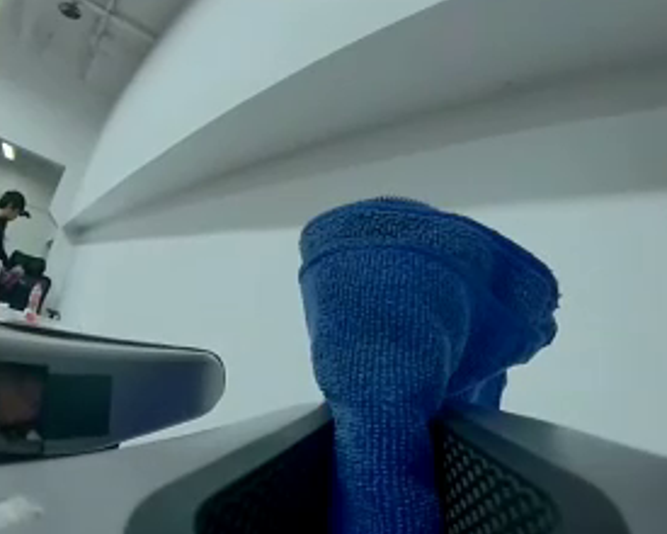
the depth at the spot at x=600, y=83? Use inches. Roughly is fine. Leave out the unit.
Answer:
13
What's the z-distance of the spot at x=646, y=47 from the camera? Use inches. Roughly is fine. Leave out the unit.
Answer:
10
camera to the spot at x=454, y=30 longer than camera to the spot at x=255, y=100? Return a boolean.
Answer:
False
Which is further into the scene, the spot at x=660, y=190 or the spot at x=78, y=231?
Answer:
spot at x=78, y=231
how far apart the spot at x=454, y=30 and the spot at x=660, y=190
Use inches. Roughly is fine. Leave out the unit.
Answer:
11
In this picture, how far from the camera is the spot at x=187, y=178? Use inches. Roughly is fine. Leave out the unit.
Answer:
42
